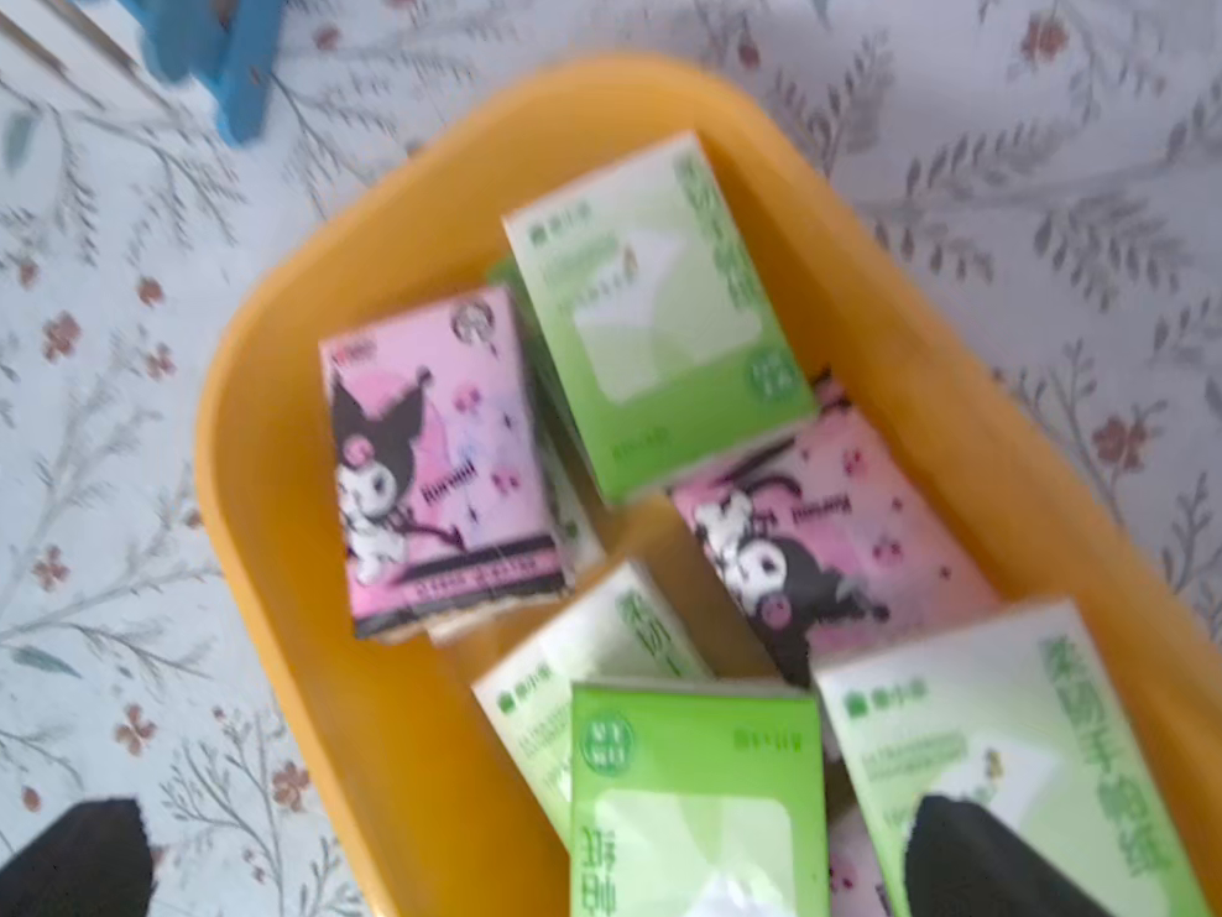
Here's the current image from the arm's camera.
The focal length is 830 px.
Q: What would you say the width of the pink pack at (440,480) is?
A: 5.0 cm
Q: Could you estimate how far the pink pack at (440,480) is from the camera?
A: 19.9 cm
